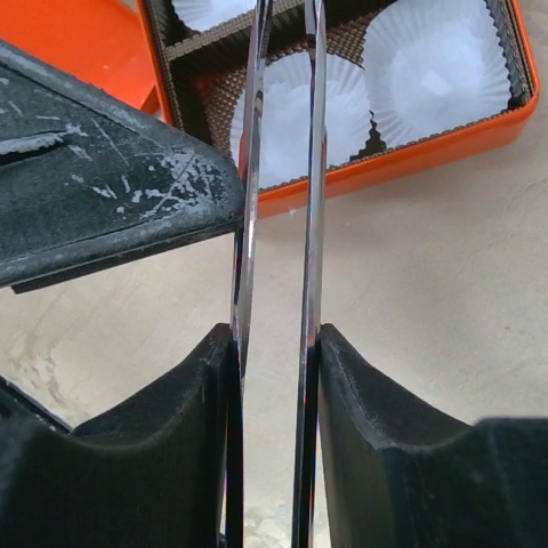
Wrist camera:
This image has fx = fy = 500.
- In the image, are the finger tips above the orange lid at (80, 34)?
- no
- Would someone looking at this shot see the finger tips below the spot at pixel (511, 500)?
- no
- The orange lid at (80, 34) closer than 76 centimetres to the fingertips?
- yes
